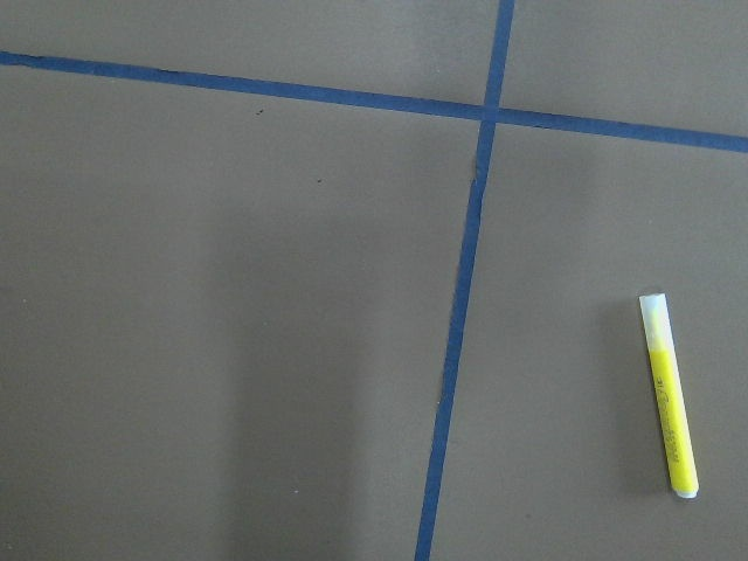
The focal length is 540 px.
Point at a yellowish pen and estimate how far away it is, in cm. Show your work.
Position in the image: (681, 466)
Endpoints: (651, 294), (687, 497)
Span in the image = sqrt((687 - 651)^2 + (497 - 294)^2) = 206 px
Actual span: about 13.4 cm
Depth = focal length * actual span / span in the image = 540 * 13.4 / 206 = 35.1 cm
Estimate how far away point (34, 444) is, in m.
0.39
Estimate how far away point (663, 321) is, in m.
0.35
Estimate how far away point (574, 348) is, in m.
0.36
